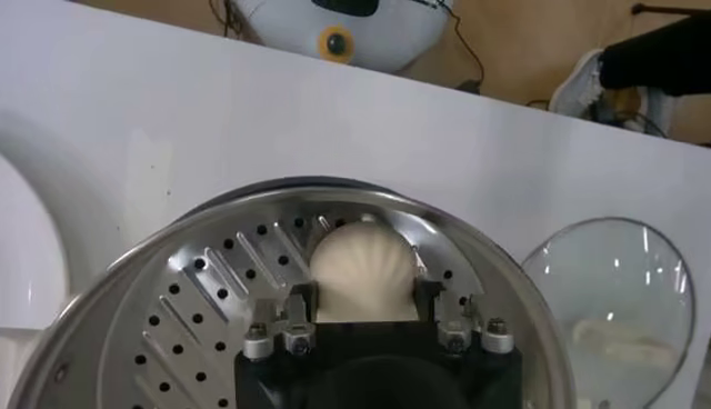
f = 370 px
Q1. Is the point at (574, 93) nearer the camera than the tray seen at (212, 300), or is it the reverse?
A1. The tray seen at (212, 300).

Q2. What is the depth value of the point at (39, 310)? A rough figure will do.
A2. Roughly 14 inches.

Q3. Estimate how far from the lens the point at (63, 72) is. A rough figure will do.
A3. Roughly 13 inches.

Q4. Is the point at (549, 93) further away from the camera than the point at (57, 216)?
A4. Yes.

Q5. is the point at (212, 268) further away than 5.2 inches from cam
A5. Yes.

